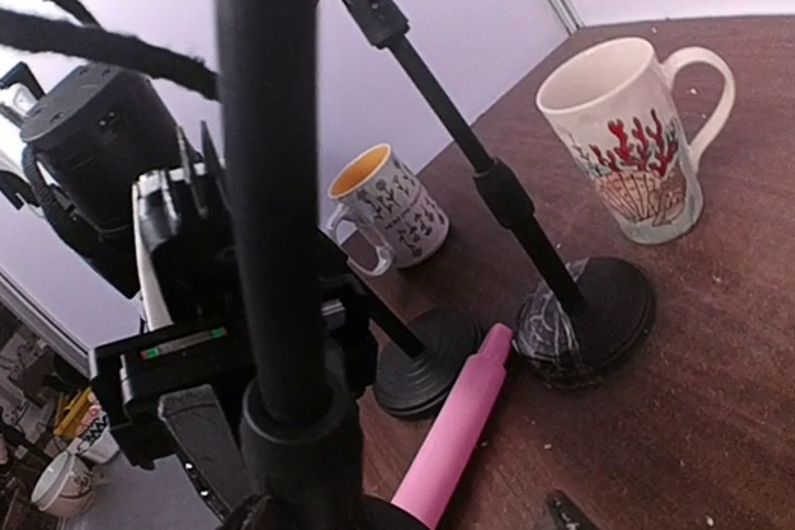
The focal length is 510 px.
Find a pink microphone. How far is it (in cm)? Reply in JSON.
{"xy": [433, 476], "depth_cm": 30.9}
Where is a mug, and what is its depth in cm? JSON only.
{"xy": [607, 104], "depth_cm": 29.3}
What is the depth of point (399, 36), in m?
0.247
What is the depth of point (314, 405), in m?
0.079
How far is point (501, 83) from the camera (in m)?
0.854
